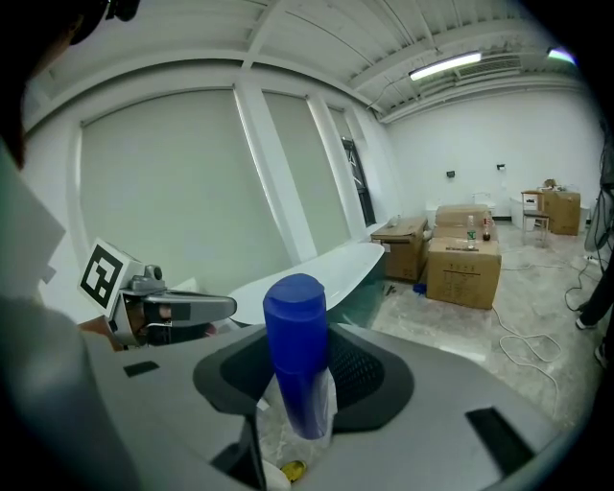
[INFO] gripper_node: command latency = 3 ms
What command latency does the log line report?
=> 3 ms
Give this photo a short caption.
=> Gripper view of a bright room with boxes
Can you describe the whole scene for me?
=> A fisheye view looks past a grey and black gripper holding a blue cylindrical object into a white-walled room with a pale, shiny floor. Cardboard boxes stand on the floor, some with bottles on top, and a white cable trails nearby. Tall covered windows line the left side, and a bright strip light hangs from the ceiling.
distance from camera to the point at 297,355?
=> approximately 74 millimeters
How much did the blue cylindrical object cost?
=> The photo can't tell us its price.
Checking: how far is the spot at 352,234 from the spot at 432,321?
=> approximately 1400 millimeters
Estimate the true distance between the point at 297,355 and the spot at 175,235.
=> approximately 1274 millimeters
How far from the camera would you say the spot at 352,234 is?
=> approximately 1961 millimeters
